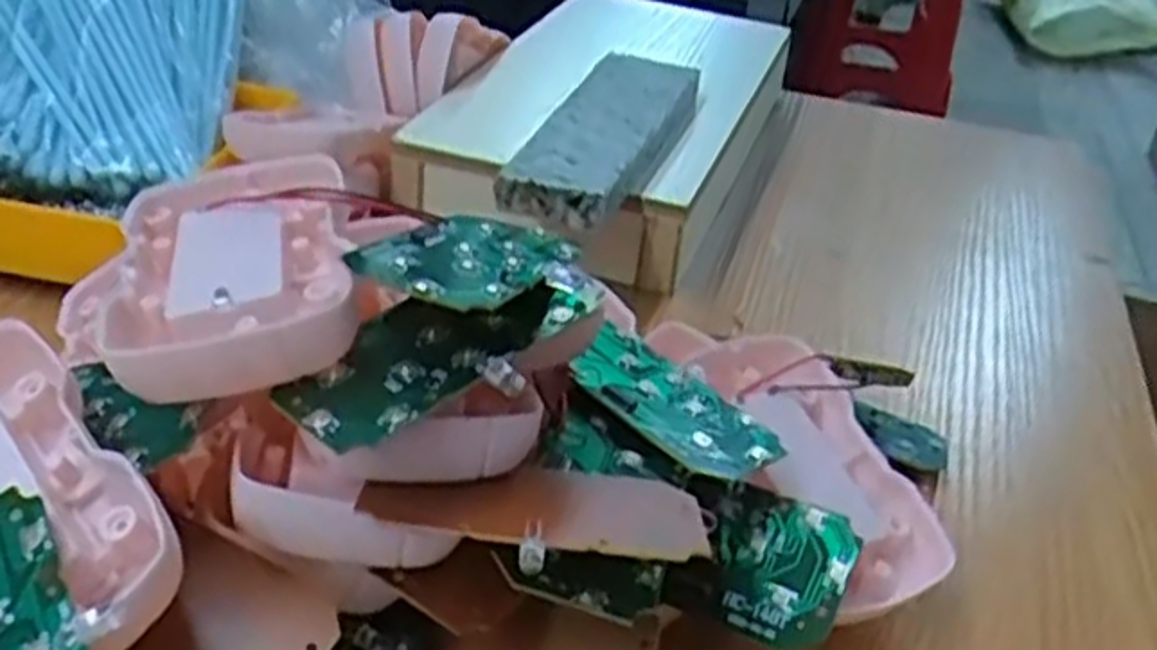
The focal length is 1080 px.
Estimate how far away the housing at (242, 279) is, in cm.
25.6
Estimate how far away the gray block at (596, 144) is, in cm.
46.1
